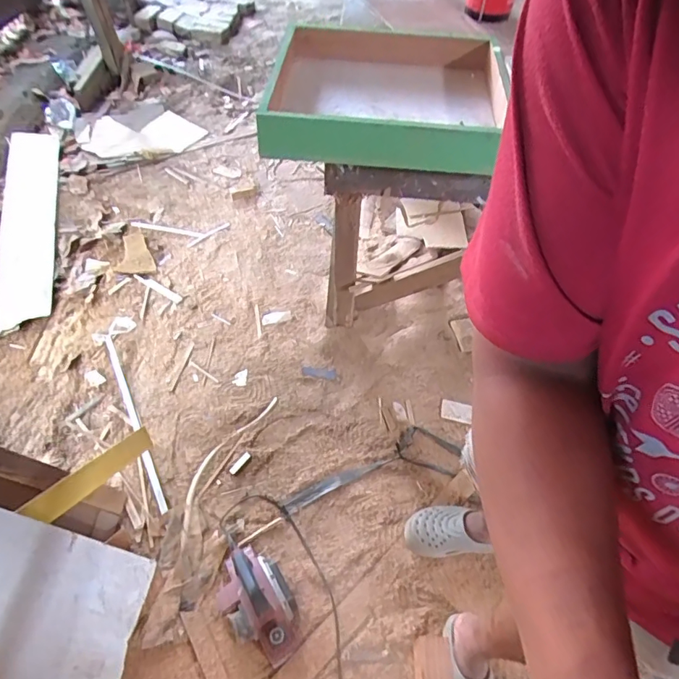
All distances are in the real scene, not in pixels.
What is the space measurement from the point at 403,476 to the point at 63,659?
35.15 inches

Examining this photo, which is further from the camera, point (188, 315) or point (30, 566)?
point (188, 315)

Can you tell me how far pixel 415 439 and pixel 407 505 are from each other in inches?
8.07

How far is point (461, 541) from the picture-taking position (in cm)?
122.2

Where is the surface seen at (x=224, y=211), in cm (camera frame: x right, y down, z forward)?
(-50.1, -55.4, 205.5)

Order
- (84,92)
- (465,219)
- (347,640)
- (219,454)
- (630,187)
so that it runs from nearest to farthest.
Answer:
(630,187) → (347,640) → (219,454) → (465,219) → (84,92)

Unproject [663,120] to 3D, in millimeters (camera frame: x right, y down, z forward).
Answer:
(132, -89, 192)

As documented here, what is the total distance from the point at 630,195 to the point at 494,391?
0.495 ft

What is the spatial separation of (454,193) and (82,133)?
2.017m

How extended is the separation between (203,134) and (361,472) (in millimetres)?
1920

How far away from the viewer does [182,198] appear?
2.103 m

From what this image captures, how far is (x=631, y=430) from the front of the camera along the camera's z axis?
12.32 inches

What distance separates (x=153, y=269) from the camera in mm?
1824

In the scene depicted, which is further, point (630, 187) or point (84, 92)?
point (84, 92)

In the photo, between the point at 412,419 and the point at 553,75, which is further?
the point at 412,419

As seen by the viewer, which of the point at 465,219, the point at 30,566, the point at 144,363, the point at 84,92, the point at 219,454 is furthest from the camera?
the point at 84,92

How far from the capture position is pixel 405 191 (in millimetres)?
1137

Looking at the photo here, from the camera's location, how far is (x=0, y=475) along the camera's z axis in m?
1.037

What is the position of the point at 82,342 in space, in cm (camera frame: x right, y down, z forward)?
(-86.9, 0.9, 160.0)

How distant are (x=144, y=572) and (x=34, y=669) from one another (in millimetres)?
281

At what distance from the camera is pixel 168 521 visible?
126.9 cm

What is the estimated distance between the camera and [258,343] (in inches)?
64.29

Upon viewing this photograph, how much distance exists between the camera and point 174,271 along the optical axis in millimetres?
1825
